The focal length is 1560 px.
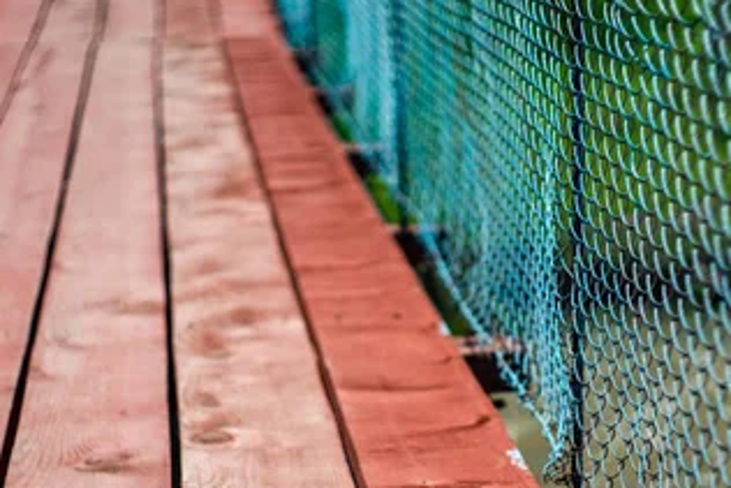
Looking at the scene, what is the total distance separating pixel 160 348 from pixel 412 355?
1.71ft

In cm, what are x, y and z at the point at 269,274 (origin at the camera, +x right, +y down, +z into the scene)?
(-23, 7, 370)

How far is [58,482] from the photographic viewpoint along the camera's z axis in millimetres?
2545

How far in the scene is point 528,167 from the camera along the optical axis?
287 centimetres

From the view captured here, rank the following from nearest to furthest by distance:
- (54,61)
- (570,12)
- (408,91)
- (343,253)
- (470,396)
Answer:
(570,12) → (470,396) → (343,253) → (408,91) → (54,61)

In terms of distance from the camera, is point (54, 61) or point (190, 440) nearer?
point (190, 440)

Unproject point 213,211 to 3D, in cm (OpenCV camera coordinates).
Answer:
(-41, -9, 428)

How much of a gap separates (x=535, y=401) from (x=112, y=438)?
0.97 metres

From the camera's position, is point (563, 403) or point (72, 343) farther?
point (72, 343)

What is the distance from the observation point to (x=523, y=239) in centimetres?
294

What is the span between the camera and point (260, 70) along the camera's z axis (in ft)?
21.3

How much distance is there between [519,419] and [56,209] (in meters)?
2.15

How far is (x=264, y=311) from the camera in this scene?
3.42m

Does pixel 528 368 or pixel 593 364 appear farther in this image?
pixel 528 368

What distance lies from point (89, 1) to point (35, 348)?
5625 millimetres

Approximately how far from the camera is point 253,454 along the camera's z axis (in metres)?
2.63

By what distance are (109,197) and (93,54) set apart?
106 inches

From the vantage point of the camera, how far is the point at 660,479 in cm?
206

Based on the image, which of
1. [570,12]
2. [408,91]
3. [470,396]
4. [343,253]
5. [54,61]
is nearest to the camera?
[570,12]

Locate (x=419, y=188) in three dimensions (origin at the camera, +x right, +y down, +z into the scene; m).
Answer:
(0.15, -0.16, 4.40)

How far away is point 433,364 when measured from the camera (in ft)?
9.97

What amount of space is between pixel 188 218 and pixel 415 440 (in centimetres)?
172

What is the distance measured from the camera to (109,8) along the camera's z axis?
27.4 ft
